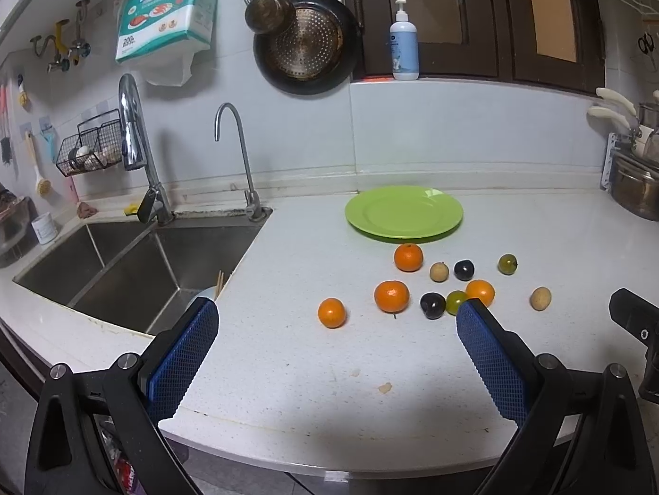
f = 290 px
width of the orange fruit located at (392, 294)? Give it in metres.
0.039
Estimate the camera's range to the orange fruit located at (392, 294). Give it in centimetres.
30.4
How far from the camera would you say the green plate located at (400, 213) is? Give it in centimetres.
53.3
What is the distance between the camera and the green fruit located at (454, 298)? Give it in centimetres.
29.8
